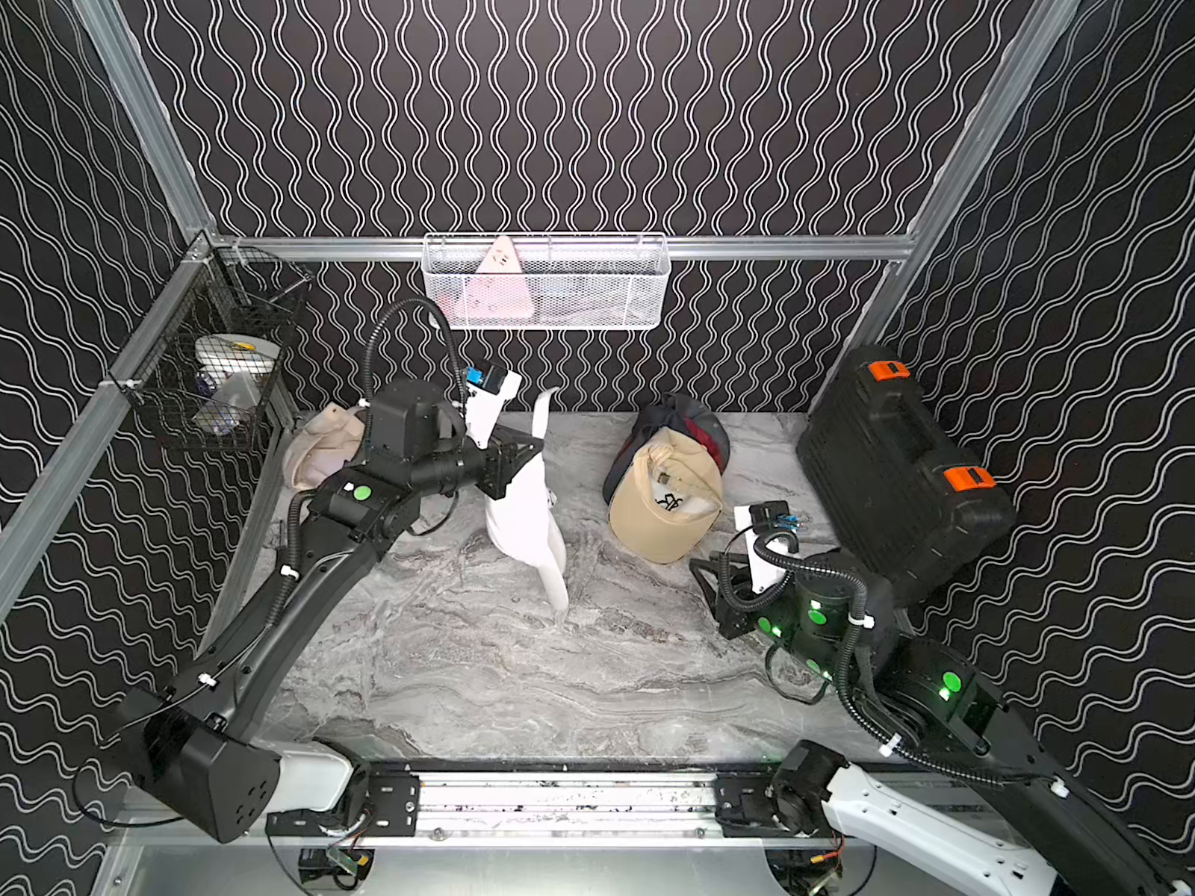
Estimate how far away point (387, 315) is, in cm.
48.8
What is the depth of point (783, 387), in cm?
121.9
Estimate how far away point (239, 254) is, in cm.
93.2
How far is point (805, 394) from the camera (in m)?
1.23
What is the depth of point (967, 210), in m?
0.86
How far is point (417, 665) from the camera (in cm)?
88.6
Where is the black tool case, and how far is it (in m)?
(876, 451), 0.891 m
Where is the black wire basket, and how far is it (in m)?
(217, 354), 0.811 m
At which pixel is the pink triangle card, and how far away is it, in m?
(483, 297), 0.893 m
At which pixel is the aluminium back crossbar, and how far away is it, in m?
(225, 247), 0.929 m
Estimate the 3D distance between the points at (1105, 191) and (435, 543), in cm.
102.3
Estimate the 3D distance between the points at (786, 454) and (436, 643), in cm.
80.8
